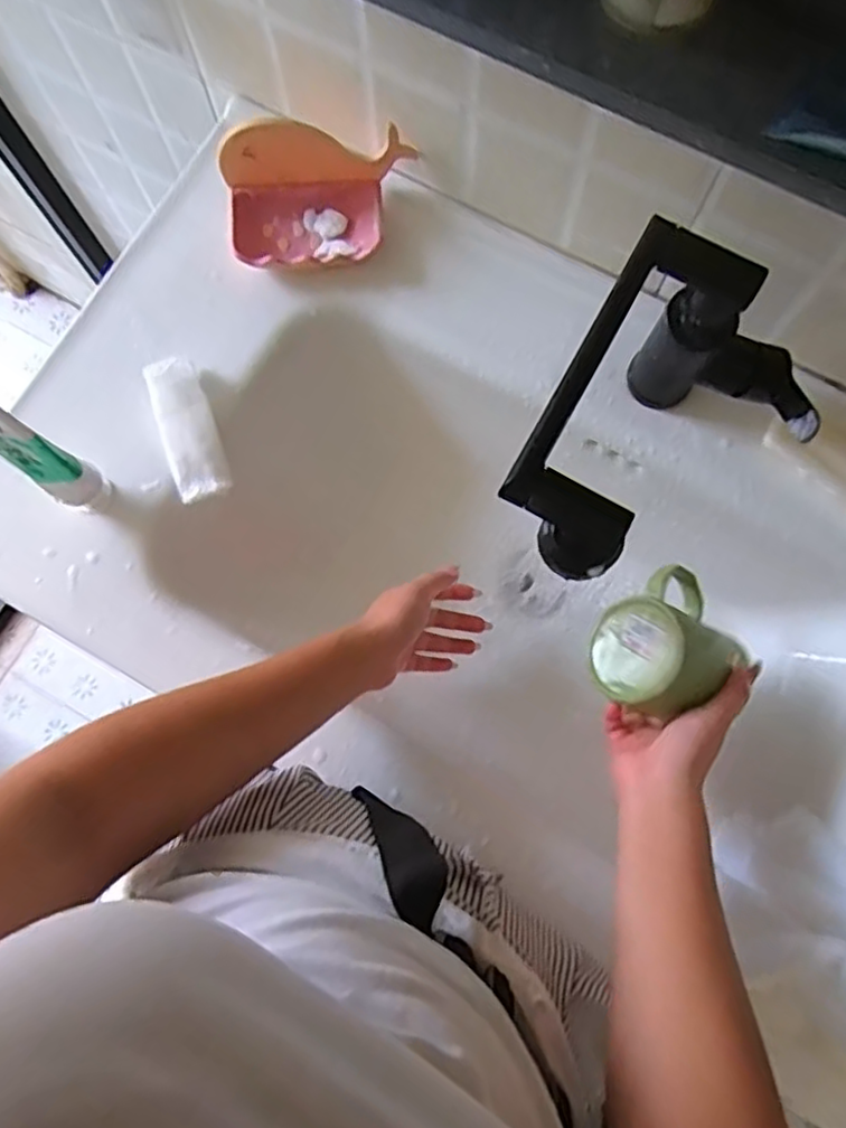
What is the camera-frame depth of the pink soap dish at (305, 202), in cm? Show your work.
Edges: (217, 157), (418, 157)
Actual size parallel to the image plane ≈ 16.1 cm
Apparent size = 418 - 217 = 201 px
Focal length ≈ 740 px
Depth = focal length * actual size / apparent size = 740 * 16.1 / 201 = 59.3 cm
